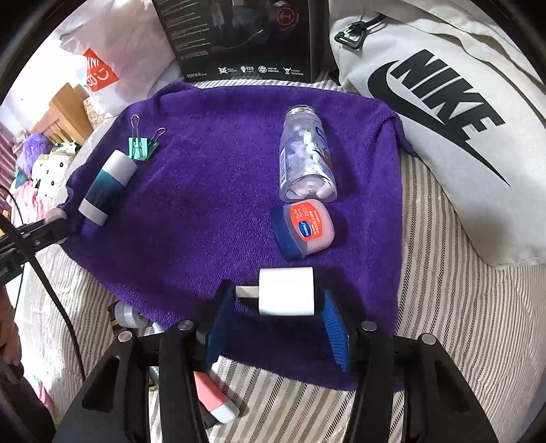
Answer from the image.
Prompt: Which object lies further away from the lens, the white charger block @ column 287, row 289 or the purple towel @ column 188, row 223?
Response: the purple towel

Prompt: What's the minimum gripper opening that fits around the white charger block @ column 287, row 289?
Response: approximately 1.1 inches

